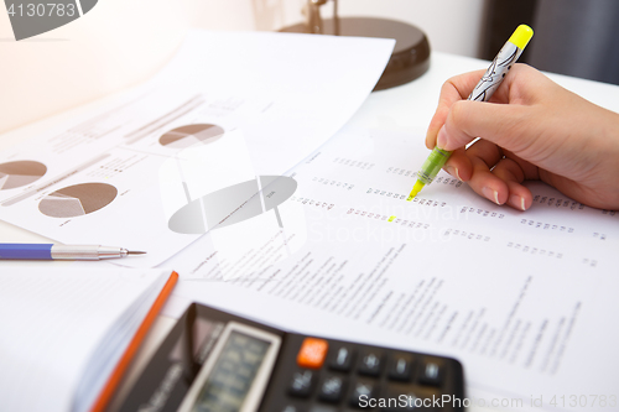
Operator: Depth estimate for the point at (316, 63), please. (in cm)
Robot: It's 51.5 centimetres away.
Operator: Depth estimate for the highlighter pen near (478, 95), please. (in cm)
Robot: It's 38.3 centimetres away.
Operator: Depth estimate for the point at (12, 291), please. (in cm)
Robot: It's 31.0 centimetres away.
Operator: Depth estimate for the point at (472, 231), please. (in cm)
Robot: It's 34.0 centimetres away.
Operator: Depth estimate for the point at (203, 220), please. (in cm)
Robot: It's 36.8 centimetres away.
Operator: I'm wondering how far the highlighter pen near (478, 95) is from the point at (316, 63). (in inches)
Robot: 6.7 inches or so.
